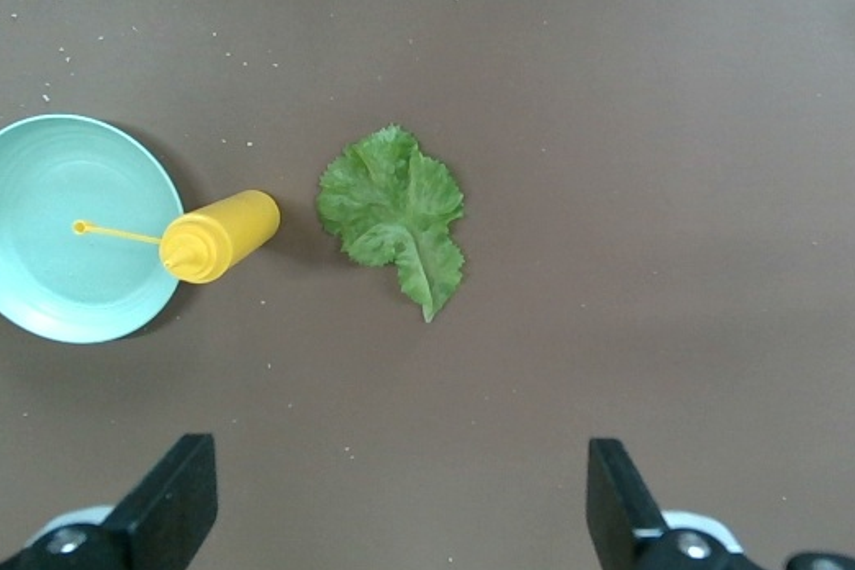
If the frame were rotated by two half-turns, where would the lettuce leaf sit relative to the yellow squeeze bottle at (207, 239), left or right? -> Right
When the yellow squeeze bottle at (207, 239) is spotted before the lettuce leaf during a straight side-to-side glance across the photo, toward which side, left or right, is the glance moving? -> Right
